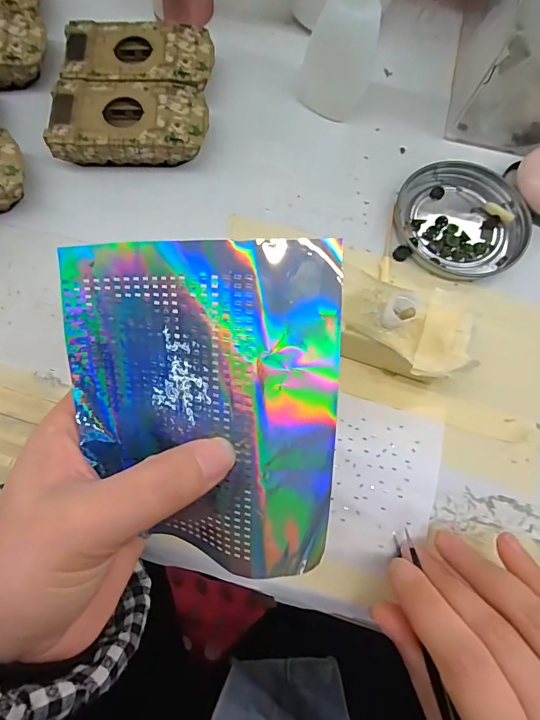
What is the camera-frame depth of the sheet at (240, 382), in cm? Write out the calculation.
Edge pixels: (225, 239), (227, 571)
Actual size parallel to the image plane ≈ 12.6 cm
Apparent size = sqrt((227 - 225)^2 + (571 - 239)^2) = 332 px
Focal length ≈ 420 px
Distance = focal length * actual size / apparent size = 420 * 12.6 / 332 = 15.9 cm
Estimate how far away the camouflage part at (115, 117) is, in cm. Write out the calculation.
Edge pixels: (48, 121), (208, 126)
Actual size parallel to the image plane ≈ 10.3 cm
Apparent size = sqrt((208 - 48)^2 + (126 - 121)^2) = 160 px
Distance = focal length * actual size / apparent size = 420 * 10.3 / 160 = 27.0 cm
